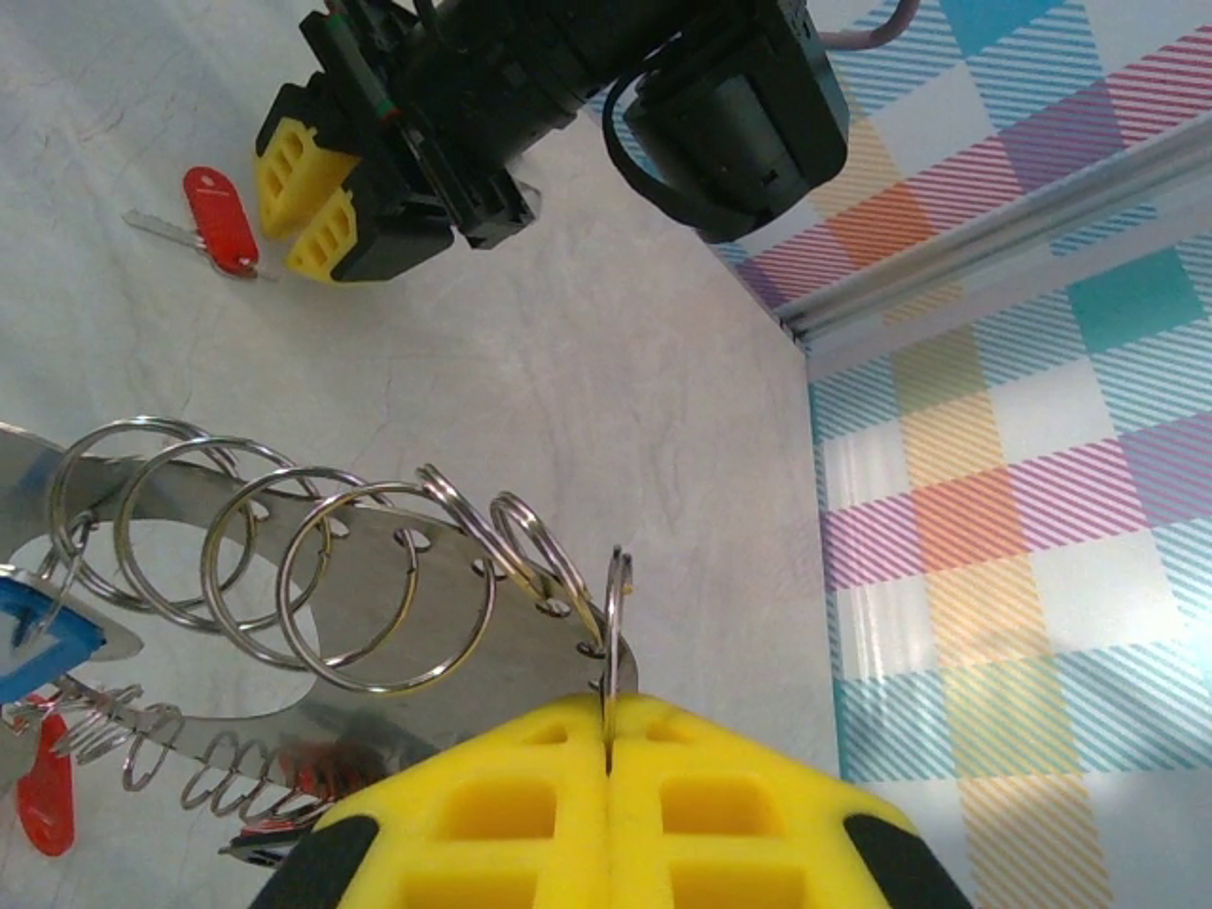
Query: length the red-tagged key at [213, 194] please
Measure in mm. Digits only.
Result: 50
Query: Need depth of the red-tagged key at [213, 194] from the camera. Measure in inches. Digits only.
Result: 12.4
